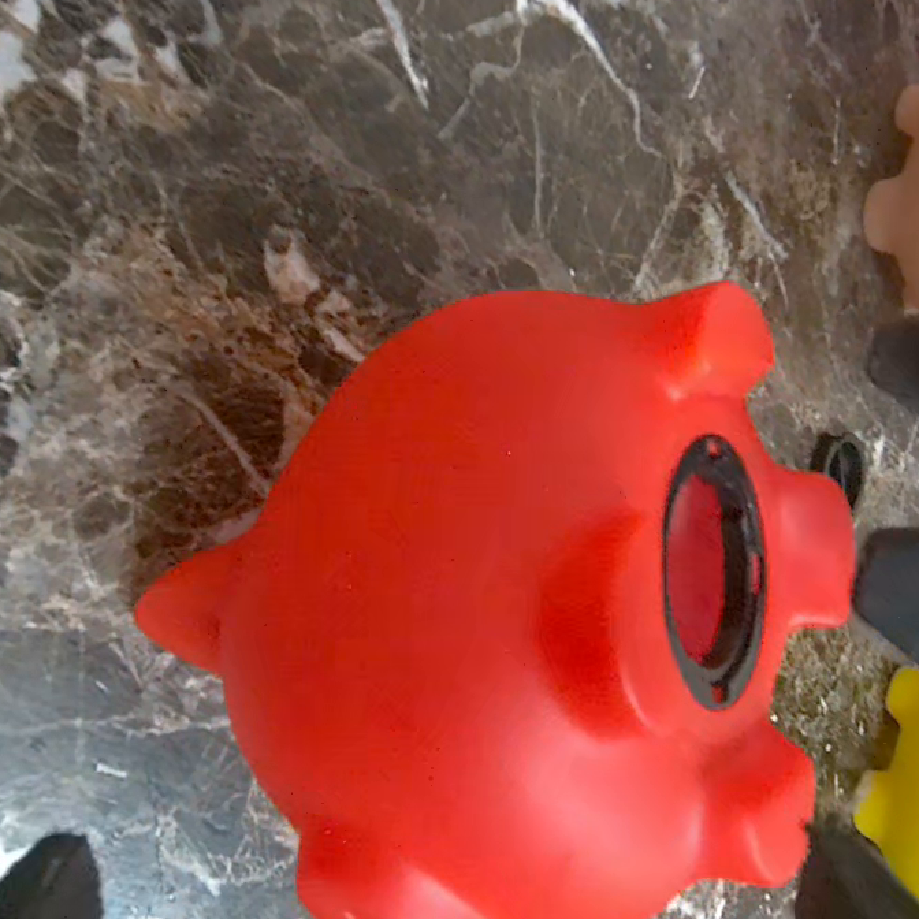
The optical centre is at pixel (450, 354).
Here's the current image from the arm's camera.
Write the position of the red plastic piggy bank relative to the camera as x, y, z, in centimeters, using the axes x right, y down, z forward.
(0.9, 3.2, 13.4)
